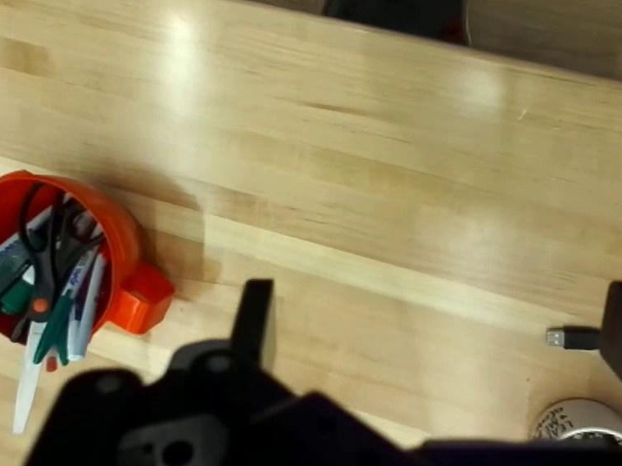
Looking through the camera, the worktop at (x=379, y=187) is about 0.48 meters away.
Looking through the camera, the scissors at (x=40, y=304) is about 0.47 meters away.
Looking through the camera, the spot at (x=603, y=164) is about 0.44 meters away.
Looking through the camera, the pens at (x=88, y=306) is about 0.46 meters away.
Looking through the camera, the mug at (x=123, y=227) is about 0.48 meters away.
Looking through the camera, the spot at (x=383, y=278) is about 0.49 meters away.
